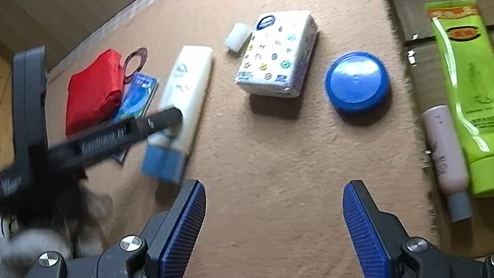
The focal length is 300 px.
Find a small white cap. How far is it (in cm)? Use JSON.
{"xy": [236, 38], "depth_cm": 29.6}
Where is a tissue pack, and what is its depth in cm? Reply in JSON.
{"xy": [276, 55], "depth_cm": 24.0}
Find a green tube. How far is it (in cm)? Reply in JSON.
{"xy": [472, 93], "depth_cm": 16.3}
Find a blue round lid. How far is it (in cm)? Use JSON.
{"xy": [357, 81], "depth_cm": 21.6}
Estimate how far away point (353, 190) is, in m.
0.108
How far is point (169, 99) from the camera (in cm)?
28.4
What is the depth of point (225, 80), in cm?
29.7
